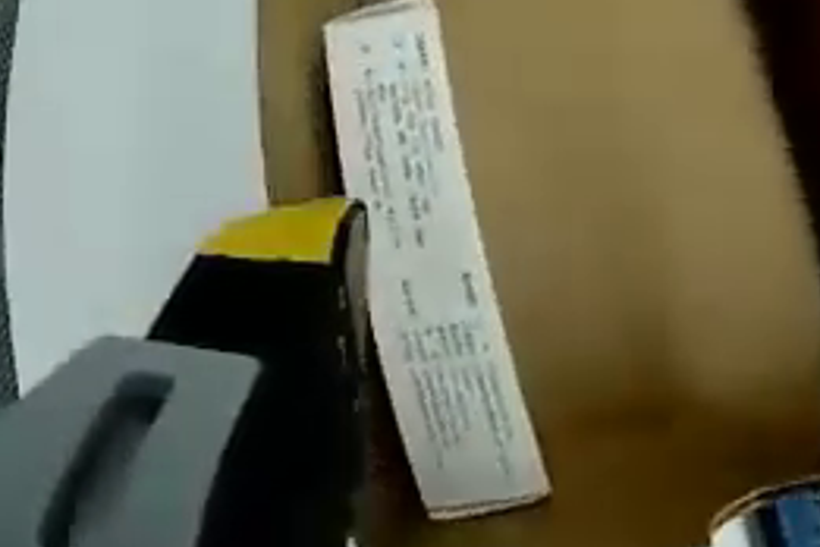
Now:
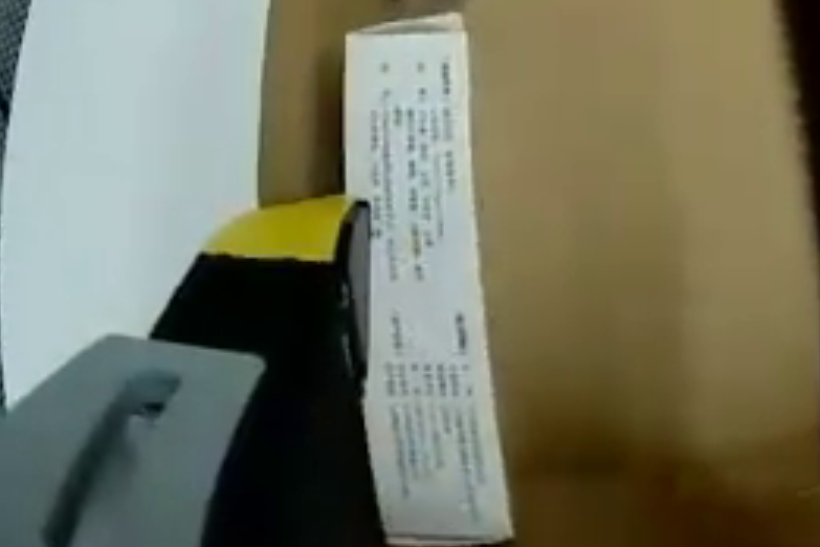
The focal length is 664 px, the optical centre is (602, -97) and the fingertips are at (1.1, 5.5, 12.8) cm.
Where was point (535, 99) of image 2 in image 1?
[508, 77]
